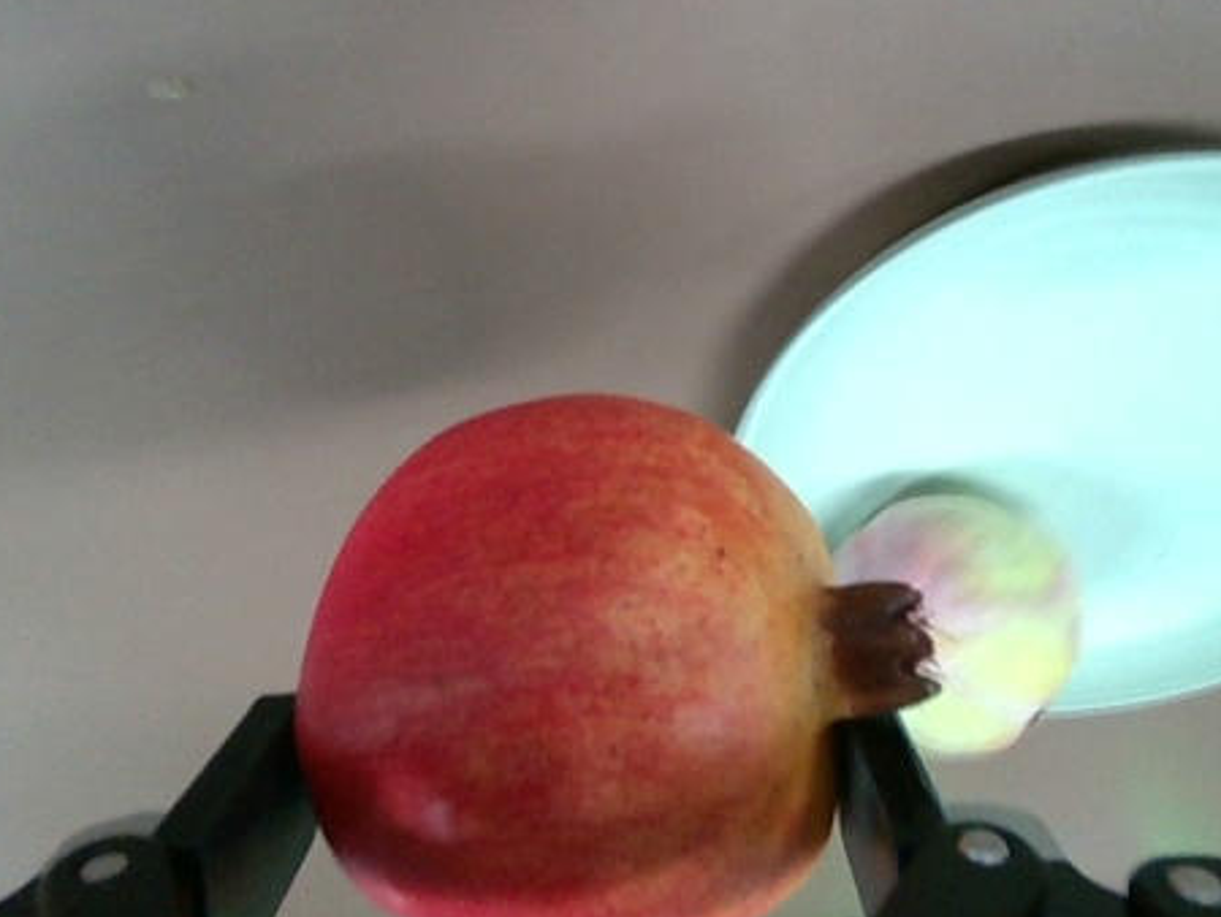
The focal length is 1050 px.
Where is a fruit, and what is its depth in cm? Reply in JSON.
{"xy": [587, 649], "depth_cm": 12.7}
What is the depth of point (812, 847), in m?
0.138
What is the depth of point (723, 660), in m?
0.130
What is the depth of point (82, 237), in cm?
30.3
